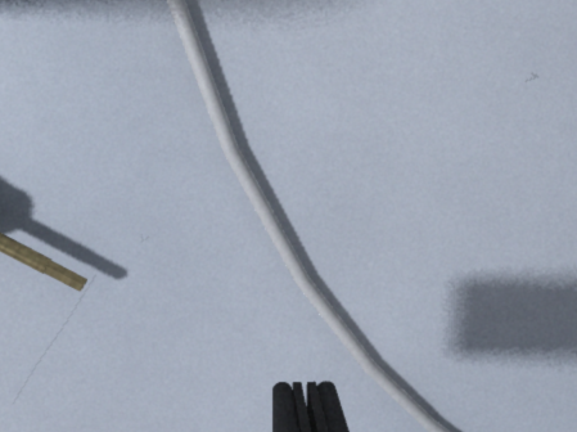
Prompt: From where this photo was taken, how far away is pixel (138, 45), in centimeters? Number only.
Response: 11.6

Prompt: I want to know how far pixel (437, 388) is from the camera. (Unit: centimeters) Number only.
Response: 14.7

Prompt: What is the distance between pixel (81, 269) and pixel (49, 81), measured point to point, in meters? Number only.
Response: 0.048

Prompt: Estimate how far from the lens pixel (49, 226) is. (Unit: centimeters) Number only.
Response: 12.8

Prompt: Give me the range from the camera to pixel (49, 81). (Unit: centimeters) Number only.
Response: 11.7

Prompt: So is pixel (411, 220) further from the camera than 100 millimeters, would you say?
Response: Yes

